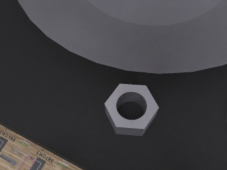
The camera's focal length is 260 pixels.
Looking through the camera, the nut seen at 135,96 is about 7.3 inches away.
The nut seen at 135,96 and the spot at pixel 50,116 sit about 2.5 inches from each other.
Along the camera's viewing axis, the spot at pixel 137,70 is 7.2 inches out.
